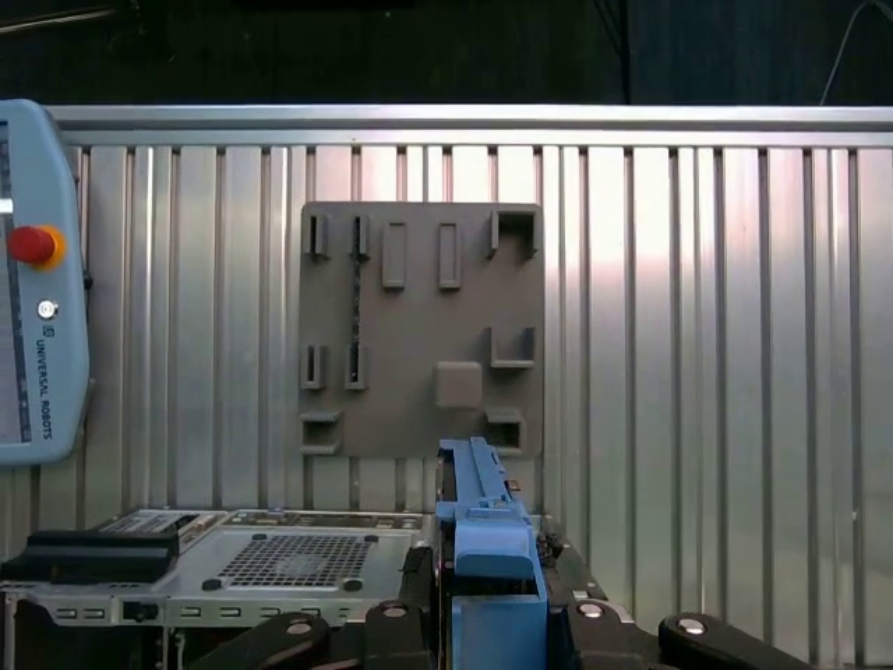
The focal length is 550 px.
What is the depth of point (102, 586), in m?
0.31
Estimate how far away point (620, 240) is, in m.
0.48
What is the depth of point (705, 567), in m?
0.47
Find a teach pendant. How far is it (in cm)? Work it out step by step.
Pixel: (35, 279)
Opposite edges: (44, 110), (44, 462)
Size in pixels = 462 − 110 = 352 px
True size ≈ 28.3 cm
Distance from the camera = focal length × true size ÷ size in pixels = 550 × 28.3 ÷ 352 = 44.2 cm
